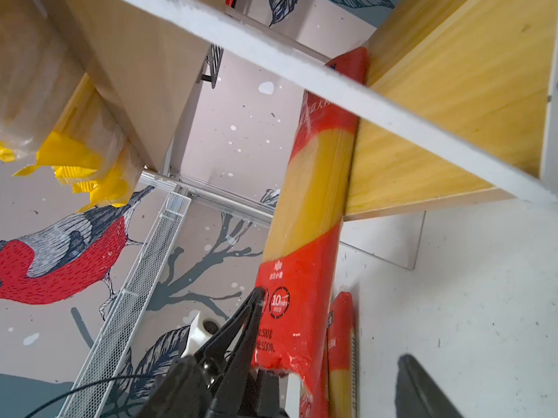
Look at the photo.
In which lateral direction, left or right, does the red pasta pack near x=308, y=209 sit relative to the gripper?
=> right
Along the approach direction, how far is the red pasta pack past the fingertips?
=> 17.5 centimetres
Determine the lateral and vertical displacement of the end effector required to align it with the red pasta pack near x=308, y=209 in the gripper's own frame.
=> right 1.2 centimetres, down 5.5 centimetres
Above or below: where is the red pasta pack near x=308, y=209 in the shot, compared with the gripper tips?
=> above
